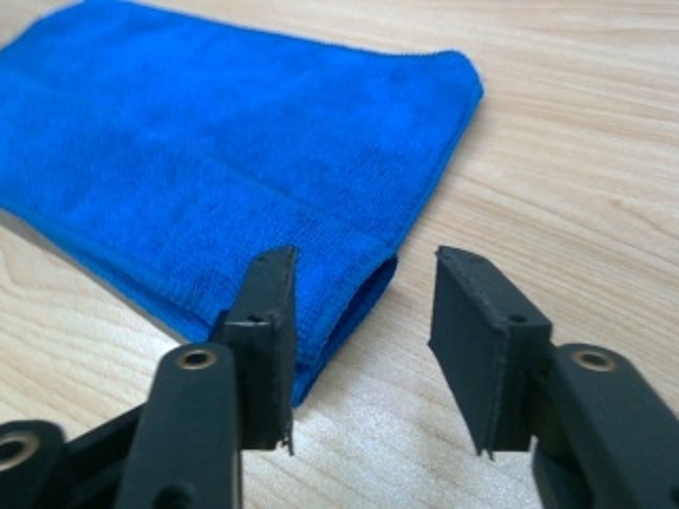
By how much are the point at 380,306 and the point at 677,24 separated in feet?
0.70

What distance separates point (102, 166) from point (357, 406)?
151 mm

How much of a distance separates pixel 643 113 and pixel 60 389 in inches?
9.84

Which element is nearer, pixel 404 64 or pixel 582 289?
pixel 582 289

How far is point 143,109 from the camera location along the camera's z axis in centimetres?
23.3

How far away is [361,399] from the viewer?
140 mm

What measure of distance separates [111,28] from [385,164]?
0.705ft

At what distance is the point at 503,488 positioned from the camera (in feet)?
0.40

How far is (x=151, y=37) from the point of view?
27.5 cm

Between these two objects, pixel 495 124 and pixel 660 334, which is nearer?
pixel 660 334

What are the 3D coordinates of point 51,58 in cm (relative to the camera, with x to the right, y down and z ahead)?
(-17.4, -11.9, 27.2)

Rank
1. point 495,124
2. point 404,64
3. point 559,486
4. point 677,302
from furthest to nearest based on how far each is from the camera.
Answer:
point 404,64 > point 495,124 > point 677,302 > point 559,486

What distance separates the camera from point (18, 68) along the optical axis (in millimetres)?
269

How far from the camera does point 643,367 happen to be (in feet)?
0.45

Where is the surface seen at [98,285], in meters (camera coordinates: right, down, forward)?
(-0.093, 0.012, 0.175)

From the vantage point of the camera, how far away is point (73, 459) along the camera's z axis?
0.195 feet

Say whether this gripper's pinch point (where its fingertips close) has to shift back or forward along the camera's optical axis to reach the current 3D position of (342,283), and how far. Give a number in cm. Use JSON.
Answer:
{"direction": "forward", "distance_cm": 3.5}

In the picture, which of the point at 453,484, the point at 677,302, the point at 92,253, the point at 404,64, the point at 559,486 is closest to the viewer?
the point at 559,486

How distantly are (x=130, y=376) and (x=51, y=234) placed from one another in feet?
0.25

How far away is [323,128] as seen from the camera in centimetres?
20.9

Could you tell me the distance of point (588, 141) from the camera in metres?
0.19

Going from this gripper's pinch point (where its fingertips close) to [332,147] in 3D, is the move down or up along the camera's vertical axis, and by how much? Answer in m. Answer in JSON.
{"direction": "up", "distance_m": 0.053}

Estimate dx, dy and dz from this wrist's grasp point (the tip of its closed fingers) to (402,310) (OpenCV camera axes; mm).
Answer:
(15, 12, 42)

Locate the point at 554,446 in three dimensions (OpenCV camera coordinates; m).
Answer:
(0.031, 0.027, 0.066)

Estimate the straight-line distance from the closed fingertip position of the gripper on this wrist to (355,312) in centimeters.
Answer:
4.1

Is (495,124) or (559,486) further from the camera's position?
(495,124)

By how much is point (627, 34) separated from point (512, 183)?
0.12 metres
